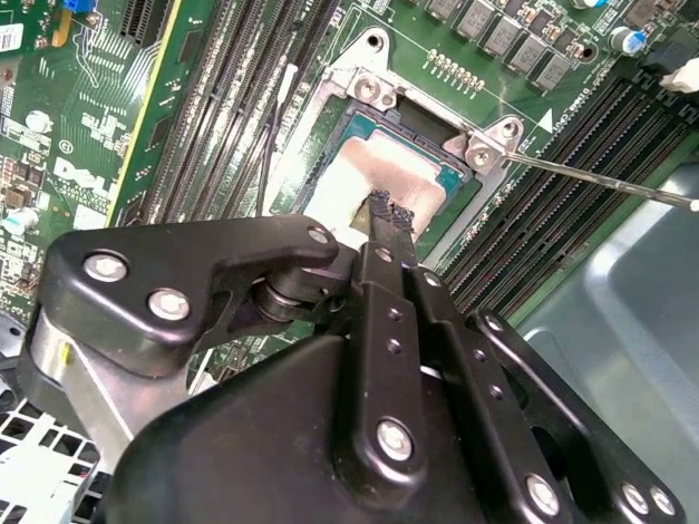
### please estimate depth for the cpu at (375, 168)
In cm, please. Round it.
Roughly 16 cm.

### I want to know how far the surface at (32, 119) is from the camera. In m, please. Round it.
0.16 m.

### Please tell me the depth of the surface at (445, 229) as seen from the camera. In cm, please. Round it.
18 cm from the camera.

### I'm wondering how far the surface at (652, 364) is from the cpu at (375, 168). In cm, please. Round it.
My estimate is 11 cm.

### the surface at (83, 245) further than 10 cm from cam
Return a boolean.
false

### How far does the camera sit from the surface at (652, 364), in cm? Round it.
It's about 14 cm away.

